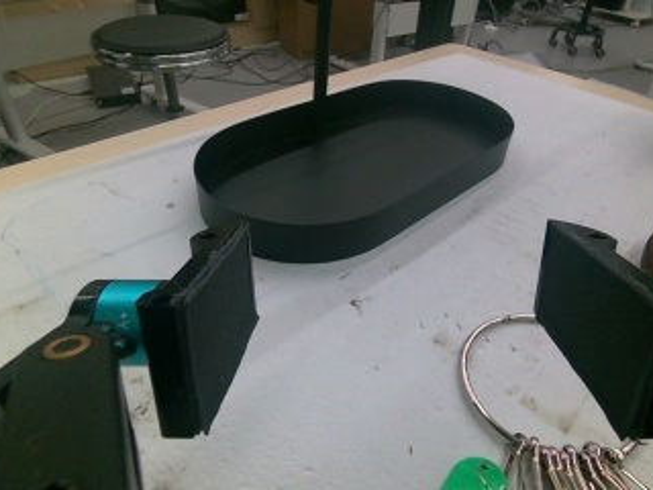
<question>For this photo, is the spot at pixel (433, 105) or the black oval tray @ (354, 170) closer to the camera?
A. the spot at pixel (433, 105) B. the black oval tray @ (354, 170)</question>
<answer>B</answer>
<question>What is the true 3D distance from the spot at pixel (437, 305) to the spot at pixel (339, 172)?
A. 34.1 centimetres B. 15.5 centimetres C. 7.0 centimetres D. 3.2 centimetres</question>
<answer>B</answer>
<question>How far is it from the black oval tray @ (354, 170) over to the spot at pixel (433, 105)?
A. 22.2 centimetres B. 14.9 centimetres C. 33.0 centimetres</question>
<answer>B</answer>
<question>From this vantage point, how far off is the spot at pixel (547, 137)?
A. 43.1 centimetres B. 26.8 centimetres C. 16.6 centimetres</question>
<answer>A</answer>
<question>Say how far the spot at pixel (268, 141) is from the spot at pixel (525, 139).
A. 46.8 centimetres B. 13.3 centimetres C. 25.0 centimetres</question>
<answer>C</answer>
